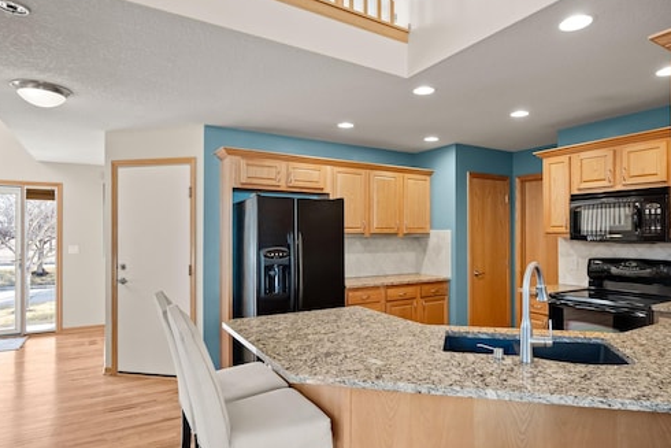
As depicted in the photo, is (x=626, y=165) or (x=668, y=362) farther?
(x=626, y=165)

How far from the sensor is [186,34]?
8.14 feet

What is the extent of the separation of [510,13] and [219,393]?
2.22 metres

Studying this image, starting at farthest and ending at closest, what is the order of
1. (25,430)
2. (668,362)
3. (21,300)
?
(21,300)
(25,430)
(668,362)

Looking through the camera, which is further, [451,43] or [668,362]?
[451,43]

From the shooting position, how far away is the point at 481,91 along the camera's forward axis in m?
3.16

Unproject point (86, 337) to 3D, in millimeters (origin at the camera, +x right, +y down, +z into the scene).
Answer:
(-3408, 1590, 6128)

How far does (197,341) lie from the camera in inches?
58.5

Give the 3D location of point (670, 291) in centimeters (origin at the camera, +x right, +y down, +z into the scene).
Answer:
(264, 53, 308)

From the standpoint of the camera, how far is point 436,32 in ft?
8.80

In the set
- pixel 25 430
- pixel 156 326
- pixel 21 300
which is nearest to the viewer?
pixel 25 430

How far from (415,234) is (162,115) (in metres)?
3.02

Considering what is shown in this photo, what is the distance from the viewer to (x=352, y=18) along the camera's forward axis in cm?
275

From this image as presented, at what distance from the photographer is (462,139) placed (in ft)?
15.4

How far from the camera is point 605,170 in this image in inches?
132

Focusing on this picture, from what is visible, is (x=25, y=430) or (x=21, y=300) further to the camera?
(x=21, y=300)

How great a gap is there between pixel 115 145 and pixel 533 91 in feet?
13.3

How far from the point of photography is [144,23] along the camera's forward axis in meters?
2.38

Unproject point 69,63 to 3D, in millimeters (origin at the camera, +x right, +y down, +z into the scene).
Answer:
(-1679, -1009, 2945)

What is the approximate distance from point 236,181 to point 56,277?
411cm

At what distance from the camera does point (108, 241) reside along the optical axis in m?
4.59

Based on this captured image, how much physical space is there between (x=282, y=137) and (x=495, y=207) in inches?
106

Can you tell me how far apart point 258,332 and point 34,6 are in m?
1.90
